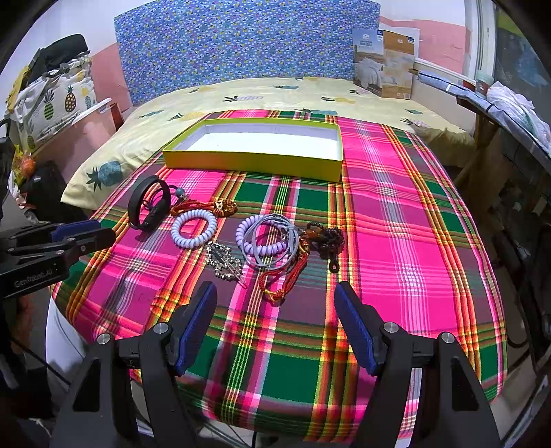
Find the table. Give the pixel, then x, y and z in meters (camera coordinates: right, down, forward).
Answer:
(396, 214), at (0.154, -0.022, 0.235)

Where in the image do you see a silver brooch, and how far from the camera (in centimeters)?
(223, 259), 19.4 centimeters

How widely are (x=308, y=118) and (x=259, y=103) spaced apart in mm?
484

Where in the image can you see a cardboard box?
(384, 64)

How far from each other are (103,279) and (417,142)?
629 mm

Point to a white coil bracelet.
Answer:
(194, 228)

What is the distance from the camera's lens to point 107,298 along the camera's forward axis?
15.9 cm

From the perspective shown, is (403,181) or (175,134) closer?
(403,181)

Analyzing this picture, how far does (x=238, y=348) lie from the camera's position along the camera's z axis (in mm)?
139

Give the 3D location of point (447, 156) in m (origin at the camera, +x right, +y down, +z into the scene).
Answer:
(0.836, -0.359, 0.720)

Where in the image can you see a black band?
(149,206)

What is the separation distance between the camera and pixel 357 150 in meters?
0.343

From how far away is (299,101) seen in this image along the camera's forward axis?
0.840 metres

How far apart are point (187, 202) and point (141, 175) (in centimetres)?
15.7

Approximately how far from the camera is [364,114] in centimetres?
72.3

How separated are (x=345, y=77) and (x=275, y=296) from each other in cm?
181.3

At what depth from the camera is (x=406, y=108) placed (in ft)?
3.147

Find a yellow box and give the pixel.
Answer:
[251, 161]

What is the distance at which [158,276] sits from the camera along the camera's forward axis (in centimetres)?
17.9

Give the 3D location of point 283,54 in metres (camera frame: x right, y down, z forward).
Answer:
(0.066, -1.254, 1.121)

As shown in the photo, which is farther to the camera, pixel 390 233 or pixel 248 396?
pixel 390 233

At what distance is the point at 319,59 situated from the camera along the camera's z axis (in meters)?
1.170

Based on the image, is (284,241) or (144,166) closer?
(284,241)
